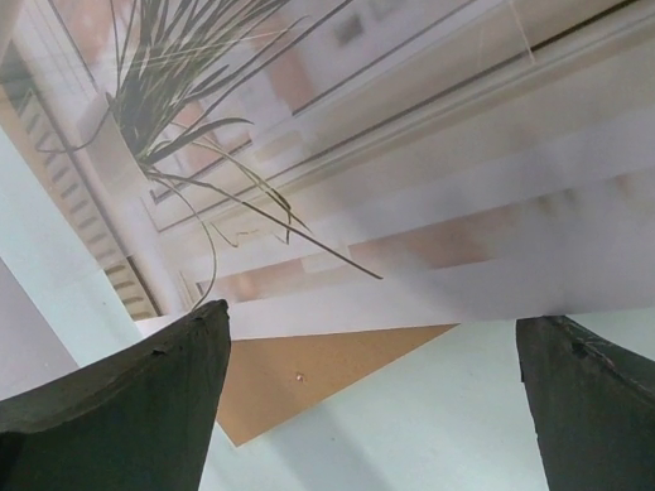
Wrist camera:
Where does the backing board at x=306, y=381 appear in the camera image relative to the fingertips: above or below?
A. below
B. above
A.
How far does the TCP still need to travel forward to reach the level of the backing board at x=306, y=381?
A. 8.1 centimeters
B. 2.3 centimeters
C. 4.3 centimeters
B.
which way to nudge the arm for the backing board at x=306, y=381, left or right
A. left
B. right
A.
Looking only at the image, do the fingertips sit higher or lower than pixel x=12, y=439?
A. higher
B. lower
A.
